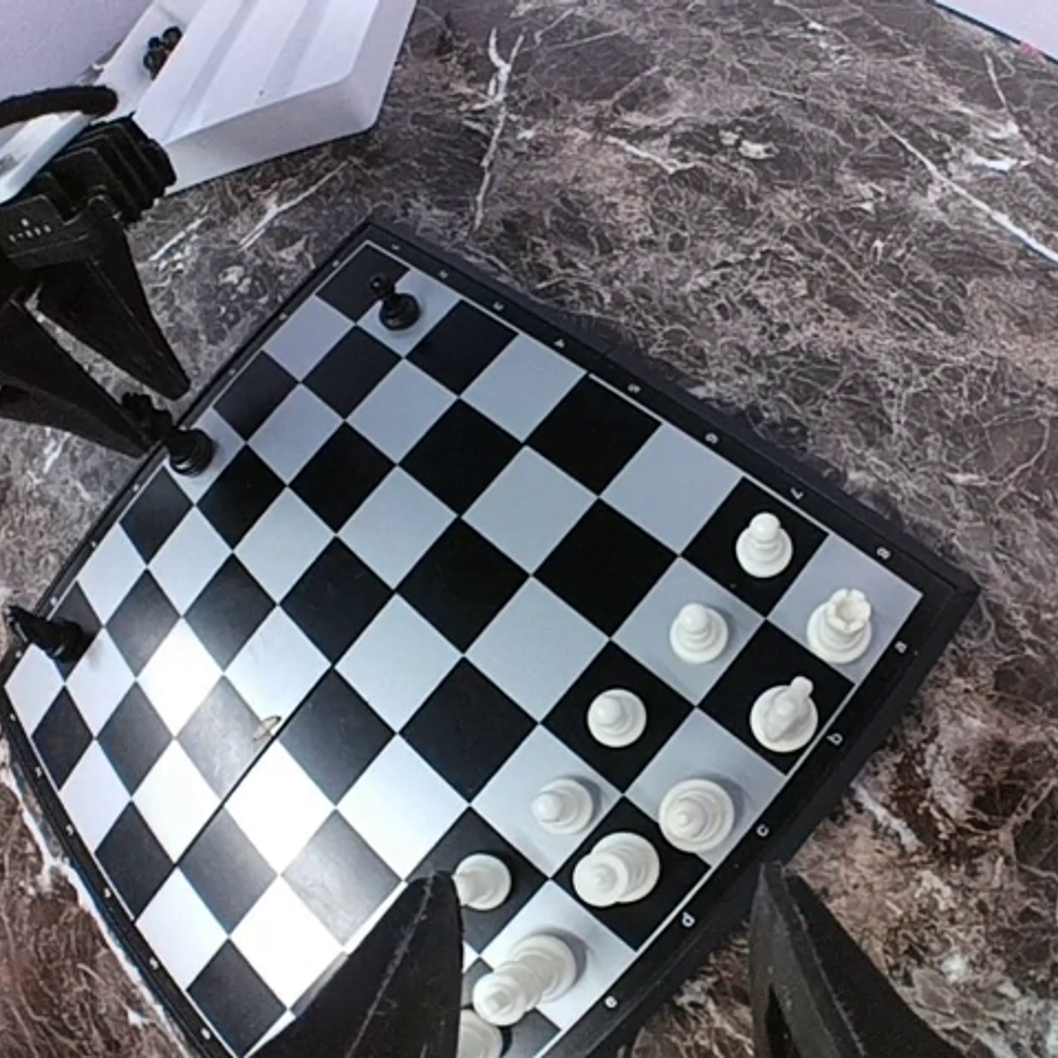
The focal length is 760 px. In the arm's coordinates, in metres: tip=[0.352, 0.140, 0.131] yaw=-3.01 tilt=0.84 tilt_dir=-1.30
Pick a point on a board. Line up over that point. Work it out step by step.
Board: pixel (455, 519)
Where the gripper would land: (669, 868)
Gap right in the picture ≈ -0.066 m
Gap up in the picture ≈ 0.107 m
Picture right, in the arm's axes = (cos(yaw), sin(yaw)) = (cos(-3.01), sin(-3.01)) = (-0.991, -0.131)
Picture up, in the arm's axes = (-sin(yaw), cos(yaw)) = (0.131, -0.991)
Move = gap right · picture right + gap up · picture up = -0.066 · (-0.991, -0.131) + 0.107 · (0.131, -0.991) = (0.079, -0.097) m
Goal = tip + move = (0.352, 0.140) + (0.079, -0.097) = (0.431, 0.043) m
Length of the move = √(0.079² + (-0.097)²) = 0.125 m
Already lined up (within 0.02 m)? 0.125 ≥ 0.02, so no
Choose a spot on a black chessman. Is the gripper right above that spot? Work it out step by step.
Black chessman: pixel (58, 640)
Where the gripper would land: (669, 868)
Gap right in the picture ≈ -0.238 m
Gap up in the picture ≈ 0.066 m
Picture right, in the arm's axes = (cos(yaw), sin(yaw)) = (cos(-3.01), sin(-3.01)) = (-0.991, -0.131)
Picture up, in the arm's axes = (-sin(yaw), cos(yaw)) = (0.131, -0.991)
Move = gap right · picture right + gap up · picture up = -0.238 · (-0.991, -0.131) + 0.066 · (0.131, -0.991) = (0.245, -0.034) m
Goal = tip + move = (0.352, 0.140) + (0.245, -0.034) = (0.597, 0.106) m
Length of the move = √(0.245² + (-0.034)²) = 0.247 m
Lined up (within 0.02 m)? 0.247 ≥ 0.02, so no
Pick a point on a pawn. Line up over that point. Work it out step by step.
Pawn: pixel (783, 715)
Where the gripper would land: (669, 868)
Gap right in the picture ≈ 0.030 m
Gap up in the picture ≈ 0.038 m
Picture right, in the arm's axes = (cos(yaw), sin(yaw)) = (cos(-3.01), sin(-3.01)) = (-0.991, -0.131)
Picture up, in the arm's axes = (-sin(yaw), cos(yaw)) = (0.131, -0.991)
Move = gap right · picture right + gap up · picture up = 0.030 · (-0.991, -0.131) + 0.038 · (0.131, -0.991) = (-0.025, -0.042) m
Goal = tip + move = (0.352, 0.140) + (-0.025, -0.042) = (0.327, 0.098) m
Length of the move = √((-0.025)² + (-0.042)²) = 0.049 m
Already lined up (within 0.02 m)? 0.049 ≥ 0.02, so no
